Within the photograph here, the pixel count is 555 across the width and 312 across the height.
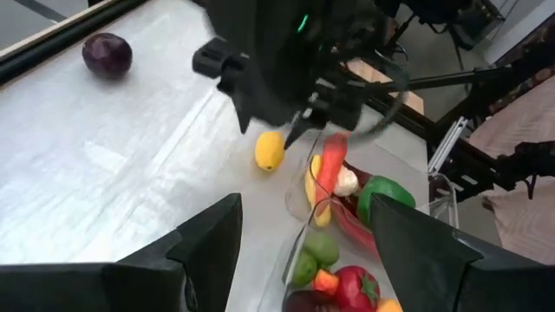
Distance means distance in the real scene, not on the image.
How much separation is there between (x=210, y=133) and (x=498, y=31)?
17.842 ft

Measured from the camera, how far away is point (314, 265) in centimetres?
37.3

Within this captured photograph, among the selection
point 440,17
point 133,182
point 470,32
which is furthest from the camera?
point 470,32

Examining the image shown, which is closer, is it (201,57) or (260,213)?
(201,57)

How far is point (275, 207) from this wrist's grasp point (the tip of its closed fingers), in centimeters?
33.8

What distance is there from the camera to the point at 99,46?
1.329 ft

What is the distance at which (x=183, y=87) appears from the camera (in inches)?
19.46

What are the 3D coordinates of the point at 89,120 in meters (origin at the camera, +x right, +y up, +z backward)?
(-0.271, 0.054, -0.395)

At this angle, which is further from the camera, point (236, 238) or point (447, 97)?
point (447, 97)

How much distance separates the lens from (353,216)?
0.450 meters

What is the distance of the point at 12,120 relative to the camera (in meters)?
0.354

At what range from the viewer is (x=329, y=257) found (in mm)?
386

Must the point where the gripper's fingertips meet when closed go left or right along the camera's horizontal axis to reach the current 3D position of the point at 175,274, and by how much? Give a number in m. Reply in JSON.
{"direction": "left", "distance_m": 0.031}

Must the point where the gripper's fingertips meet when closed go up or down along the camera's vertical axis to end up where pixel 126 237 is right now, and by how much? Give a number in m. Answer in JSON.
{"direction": "down", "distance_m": 0.077}

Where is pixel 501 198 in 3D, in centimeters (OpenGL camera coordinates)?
(173.1, -31.2, -217.2)

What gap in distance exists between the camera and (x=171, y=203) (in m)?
0.382

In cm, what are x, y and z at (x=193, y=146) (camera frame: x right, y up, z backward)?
(-13.6, 2.0, -44.2)

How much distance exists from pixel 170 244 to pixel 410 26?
4.218 meters

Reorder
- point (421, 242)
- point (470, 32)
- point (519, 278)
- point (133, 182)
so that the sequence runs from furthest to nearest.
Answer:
1. point (470, 32)
2. point (133, 182)
3. point (421, 242)
4. point (519, 278)

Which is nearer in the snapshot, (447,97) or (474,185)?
(474,185)

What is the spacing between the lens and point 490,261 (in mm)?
58

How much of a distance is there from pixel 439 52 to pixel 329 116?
3.993 metres

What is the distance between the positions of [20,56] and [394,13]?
278.5 centimetres

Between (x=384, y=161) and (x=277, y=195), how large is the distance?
0.935ft

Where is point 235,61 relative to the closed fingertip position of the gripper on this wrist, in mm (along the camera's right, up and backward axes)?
(-55, 117, -170)

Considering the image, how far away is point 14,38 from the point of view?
1333 millimetres

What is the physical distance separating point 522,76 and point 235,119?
0.571 m
